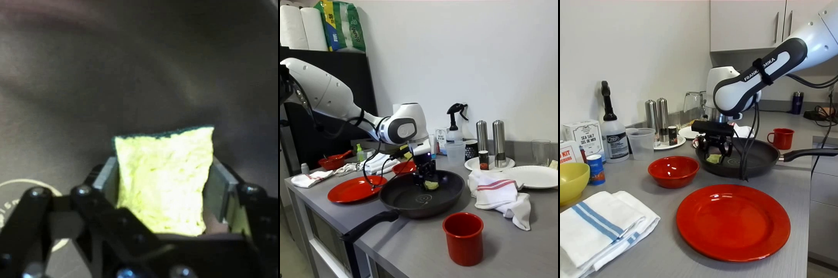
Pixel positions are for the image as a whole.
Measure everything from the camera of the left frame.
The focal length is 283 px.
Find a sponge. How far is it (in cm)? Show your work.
Position in the image: (164, 181)
Opposite edges: (120, 181), (206, 181)
Apparent size = 206 - 120 = 86 px
Physical size ≈ 4.6 cm
Distance from the camera = focal length * physical size / apparent size = 283 * 4.6 / 86 = 15.1 cm
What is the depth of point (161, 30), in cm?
13.8
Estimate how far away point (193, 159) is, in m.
0.146
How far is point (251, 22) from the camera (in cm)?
13.1
